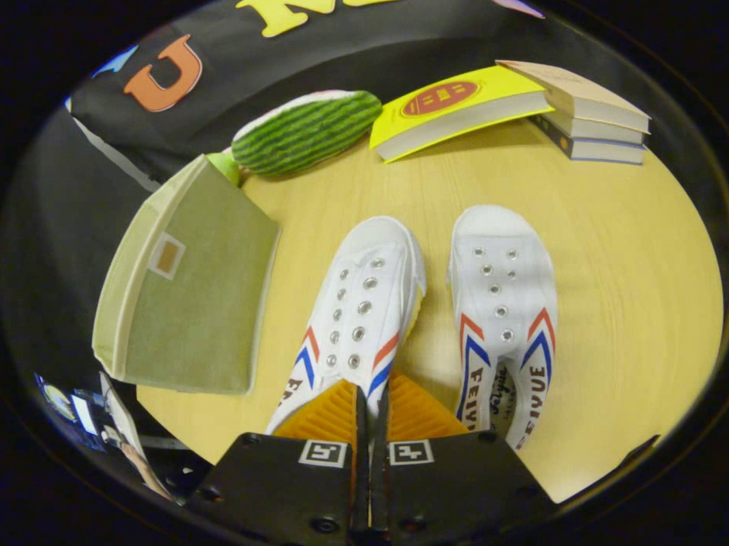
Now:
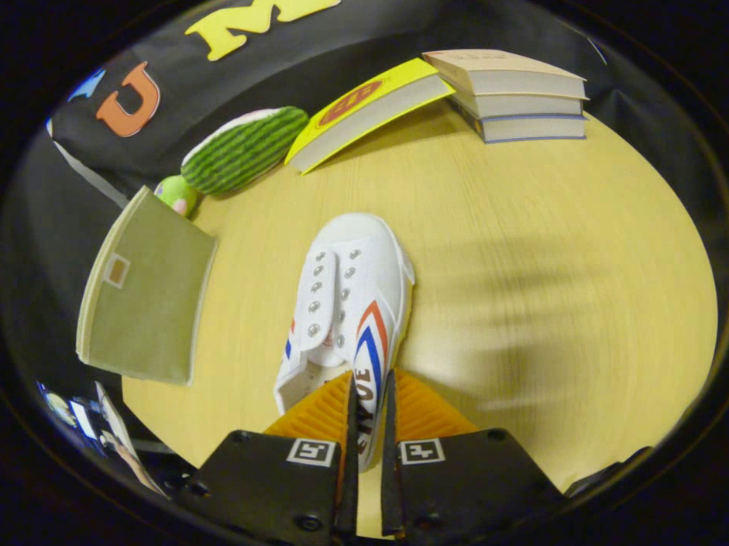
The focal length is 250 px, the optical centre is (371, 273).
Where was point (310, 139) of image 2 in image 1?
[402, 127]
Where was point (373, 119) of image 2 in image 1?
[477, 120]
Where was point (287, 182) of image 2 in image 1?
[368, 169]
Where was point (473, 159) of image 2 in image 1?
[562, 173]
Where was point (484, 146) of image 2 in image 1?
[569, 162]
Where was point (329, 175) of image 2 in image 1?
[421, 167]
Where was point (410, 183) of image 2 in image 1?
[515, 188]
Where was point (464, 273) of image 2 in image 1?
[578, 275]
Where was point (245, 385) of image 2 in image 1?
hidden
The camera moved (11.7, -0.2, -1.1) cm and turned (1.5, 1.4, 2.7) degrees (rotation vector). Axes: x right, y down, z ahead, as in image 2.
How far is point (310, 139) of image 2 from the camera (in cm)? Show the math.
In image 1: (402, 127)
Lens distortion: too large to triangulate
Depth: about 30.9 cm
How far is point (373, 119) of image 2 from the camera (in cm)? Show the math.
In image 1: (477, 120)
Lens distortion: too large to triangulate
Depth: about 26.1 cm
